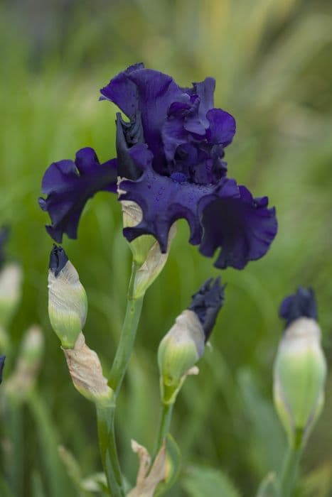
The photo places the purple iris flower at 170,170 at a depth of 502 mm.
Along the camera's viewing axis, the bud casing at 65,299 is 512 mm out.
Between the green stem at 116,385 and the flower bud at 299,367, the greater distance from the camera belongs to the flower bud.
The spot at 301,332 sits 624 mm from the camera.
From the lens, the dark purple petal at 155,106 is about 502 mm away.
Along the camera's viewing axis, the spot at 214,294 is 569 mm out.
